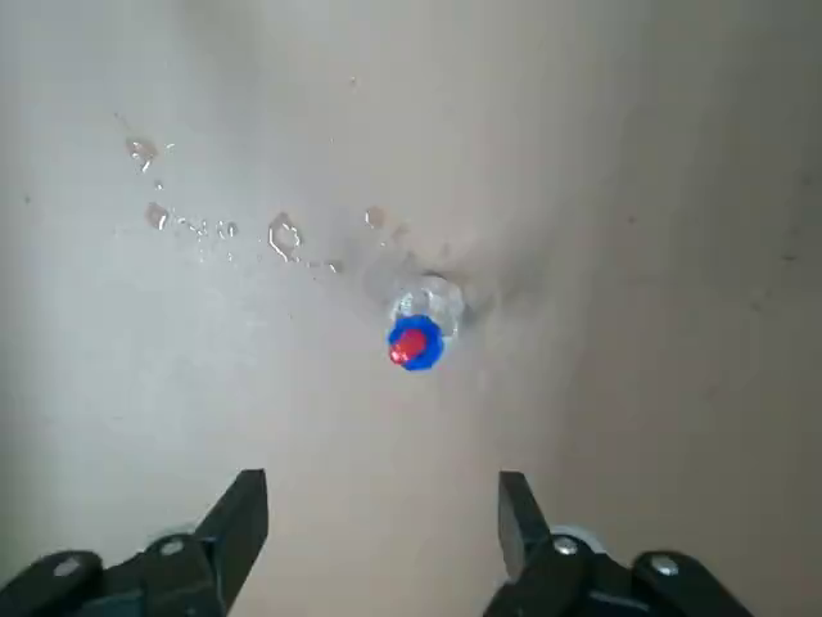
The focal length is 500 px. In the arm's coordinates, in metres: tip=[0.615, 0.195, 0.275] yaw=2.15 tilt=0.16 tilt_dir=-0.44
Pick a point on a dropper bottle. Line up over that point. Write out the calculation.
Dropper bottle: at (420, 332)
Going straight down, the gripper lands at: (435, 345)
Offset right in the image ≈ -0.010 m
Offset up in the image ≈ 0.009 m
Image right, in the arm's axes = (cos(yaw), sin(yaw)) = (cos(2.15), sin(2.15)) = (-0.547, 0.837)
Image up, in the arm's axes = (-sin(yaw), cos(yaw)) = (-0.837, -0.547)
Move = offset right × image right + offset up × image up = -0.010 × (-0.547, 0.837) + 0.009 × (-0.837, -0.547) = (-0.002, -0.013) m
Target = tip + move = (0.615, 0.195) + (-0.002, -0.013) = (0.613, 0.182) m
Distance to move = √((-0.002)² + (-0.013)²) = 0.013 m
Lined up before moving (within 0.02 m)? 0.013 < 0.02, so yes
